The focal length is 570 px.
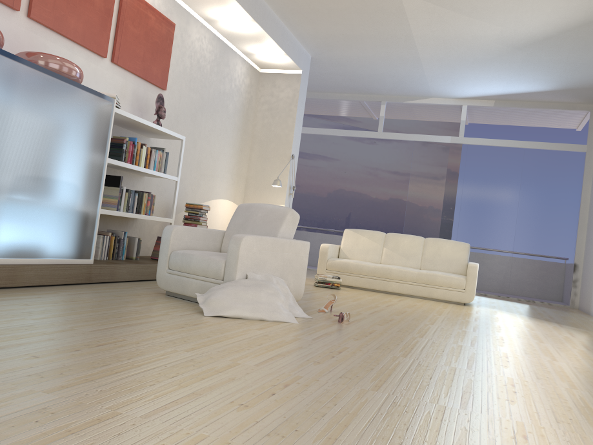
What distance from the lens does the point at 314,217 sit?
16.1 meters

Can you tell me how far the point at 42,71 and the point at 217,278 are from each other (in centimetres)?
192

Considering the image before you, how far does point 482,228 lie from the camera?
10.5m

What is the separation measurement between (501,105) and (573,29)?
3494mm

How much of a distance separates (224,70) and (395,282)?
3.81 m

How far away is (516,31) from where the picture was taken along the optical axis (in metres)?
7.33

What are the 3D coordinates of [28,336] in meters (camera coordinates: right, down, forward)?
(-1.21, 0.51, 2.59)

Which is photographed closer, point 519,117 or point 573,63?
point 573,63

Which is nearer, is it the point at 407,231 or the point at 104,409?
the point at 104,409

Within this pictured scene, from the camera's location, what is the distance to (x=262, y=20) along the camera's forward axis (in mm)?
7365

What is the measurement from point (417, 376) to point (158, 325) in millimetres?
1461

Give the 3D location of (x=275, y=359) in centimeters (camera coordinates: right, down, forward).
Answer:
(-10, 66, 277)

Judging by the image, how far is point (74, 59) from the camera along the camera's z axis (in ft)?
17.2

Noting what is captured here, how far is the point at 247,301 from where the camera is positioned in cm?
398

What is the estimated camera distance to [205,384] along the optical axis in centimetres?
217

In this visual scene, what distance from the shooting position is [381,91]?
10903mm

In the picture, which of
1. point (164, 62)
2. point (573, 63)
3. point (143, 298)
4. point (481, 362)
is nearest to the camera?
point (481, 362)

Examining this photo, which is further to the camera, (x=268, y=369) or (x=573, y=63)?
(x=573, y=63)

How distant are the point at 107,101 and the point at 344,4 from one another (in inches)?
146

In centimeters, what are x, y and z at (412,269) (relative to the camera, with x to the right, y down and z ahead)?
(157, 64, 779)

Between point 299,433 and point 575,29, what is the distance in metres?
6.96

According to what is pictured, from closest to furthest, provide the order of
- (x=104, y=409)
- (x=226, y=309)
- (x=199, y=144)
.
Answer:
(x=104, y=409), (x=226, y=309), (x=199, y=144)

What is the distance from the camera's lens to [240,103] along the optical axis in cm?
866
